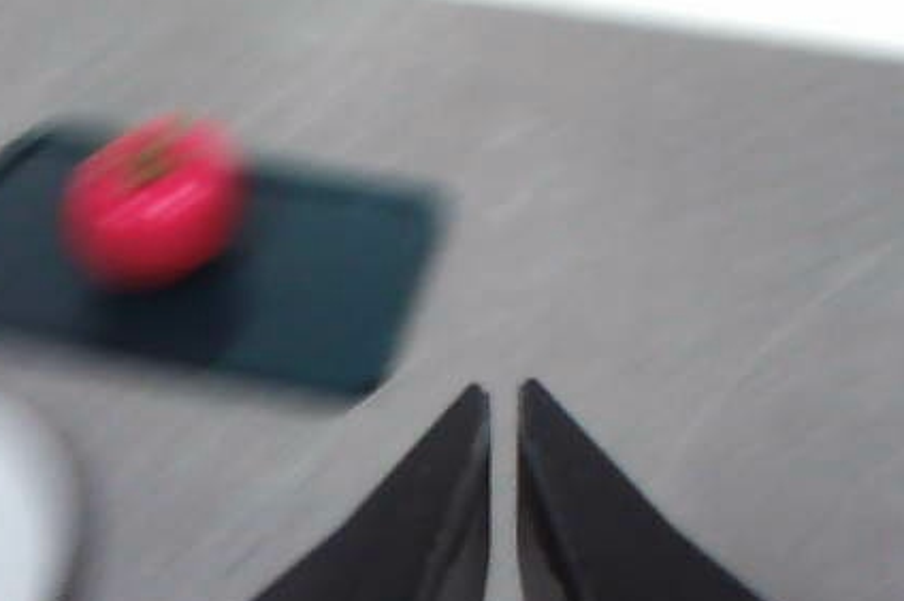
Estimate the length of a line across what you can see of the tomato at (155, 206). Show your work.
True size ≈ 7.6 cm
Endpoints: (116, 141), (192, 269)
Size in the image = √((192 − 116)² + (269 − 141)²) = 149 px
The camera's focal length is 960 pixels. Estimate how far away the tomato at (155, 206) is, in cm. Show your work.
Depth = focal length × true size ÷ size in the image = 960 × 7.6 ÷ 149 = 49.0 cm
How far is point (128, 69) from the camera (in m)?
0.68
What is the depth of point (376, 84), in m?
0.69
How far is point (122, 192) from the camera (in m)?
0.46
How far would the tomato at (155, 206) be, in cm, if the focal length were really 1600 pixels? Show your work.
Depth = focal length × true size ÷ size in the image = 1600 × 7.6 ÷ 149 = 81.6 cm
